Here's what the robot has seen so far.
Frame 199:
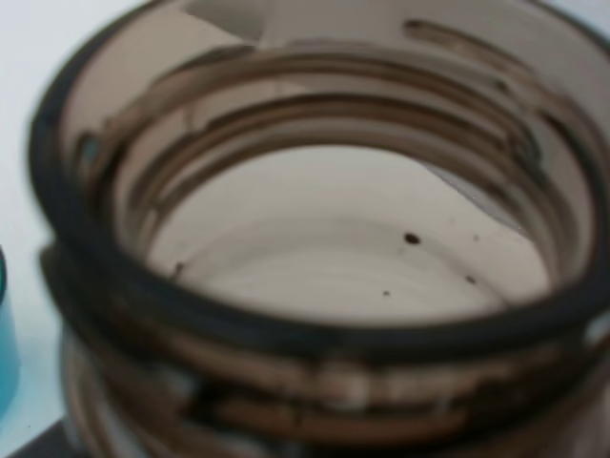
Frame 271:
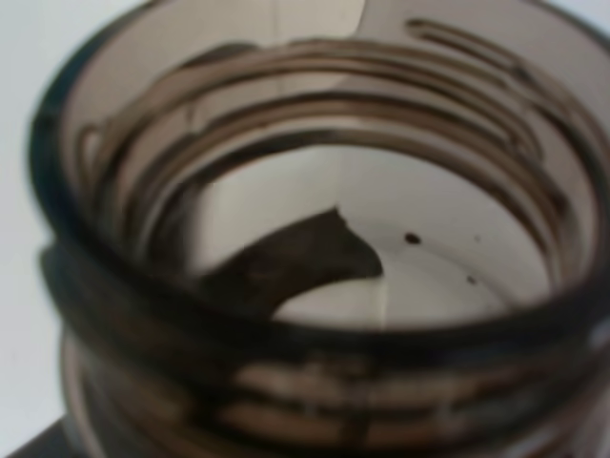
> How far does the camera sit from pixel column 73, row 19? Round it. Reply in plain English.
In this image, the depth of pixel column 73, row 19 is roughly 21 centimetres.
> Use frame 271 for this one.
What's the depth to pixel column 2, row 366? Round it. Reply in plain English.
The depth at pixel column 2, row 366 is 22 centimetres.
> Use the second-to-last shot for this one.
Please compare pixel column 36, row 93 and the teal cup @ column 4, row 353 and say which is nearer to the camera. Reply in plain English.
From the camera's viewpoint, the closer of pixel column 36, row 93 and the teal cup @ column 4, row 353 is the teal cup @ column 4, row 353.
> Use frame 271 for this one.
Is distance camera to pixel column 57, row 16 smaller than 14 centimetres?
no
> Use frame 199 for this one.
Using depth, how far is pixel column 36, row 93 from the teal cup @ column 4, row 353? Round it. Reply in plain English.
Taking depth into account, pixel column 36, row 93 and the teal cup @ column 4, row 353 are 17 centimetres apart.
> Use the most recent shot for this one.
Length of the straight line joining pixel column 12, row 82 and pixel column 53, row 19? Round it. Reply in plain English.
The direct distance between pixel column 12, row 82 and pixel column 53, row 19 works out to 3 centimetres.
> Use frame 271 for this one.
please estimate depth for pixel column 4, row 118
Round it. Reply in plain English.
The camera is separated from pixel column 4, row 118 by 21 centimetres.
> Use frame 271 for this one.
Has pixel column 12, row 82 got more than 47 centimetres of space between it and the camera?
no
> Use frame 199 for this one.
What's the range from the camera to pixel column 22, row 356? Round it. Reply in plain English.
The camera sees pixel column 22, row 356 at a depth of 27 centimetres.
